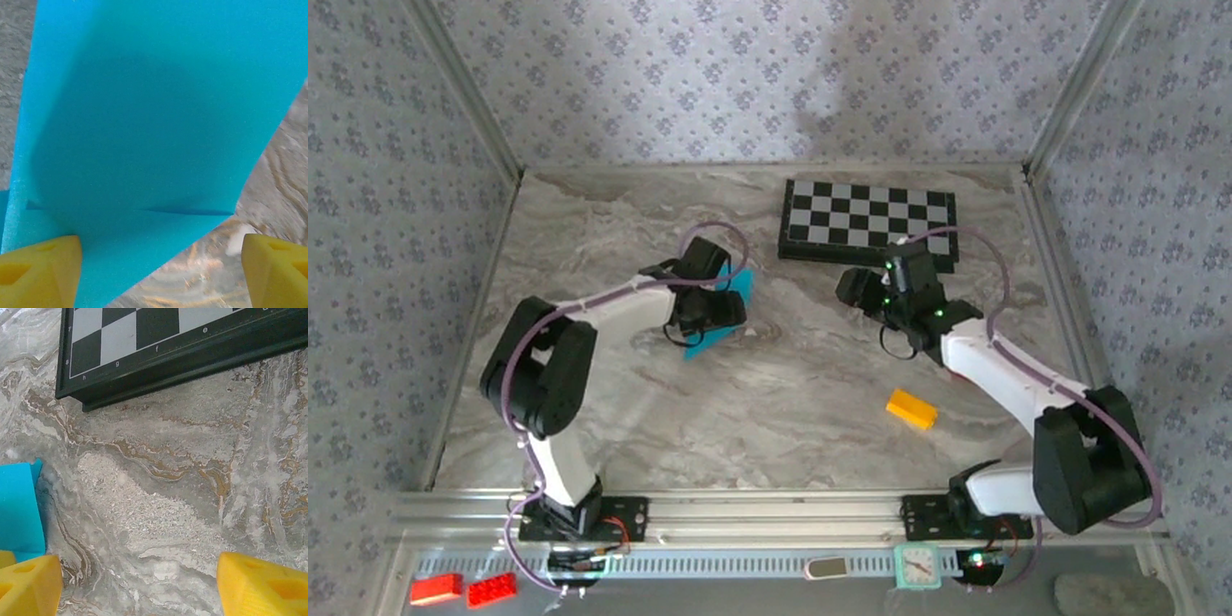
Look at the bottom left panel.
Question: The chessboard seen at (142, 335): lateral and vertical shift needed to align the TCP (centimetres)? Roughly is fine. Tell me briefly.
Answer: Just 0 centimeters to the right and 8 centimeters up.

Question: Estimate the camera's range to the chessboard seen at (142, 335). Give it in centimetres. Roughly is fine. Tell me briefly.
Answer: Around 22 centimeters.

